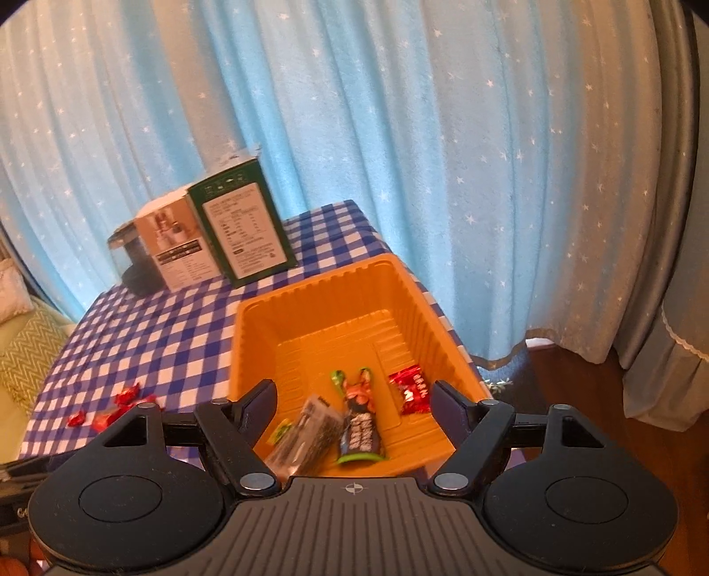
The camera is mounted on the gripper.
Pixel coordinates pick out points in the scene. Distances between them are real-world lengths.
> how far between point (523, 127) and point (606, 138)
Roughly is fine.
I'd say 0.28 metres.
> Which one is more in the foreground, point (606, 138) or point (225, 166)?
Point (225, 166) is closer.
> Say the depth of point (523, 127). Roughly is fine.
0.65 metres or so.
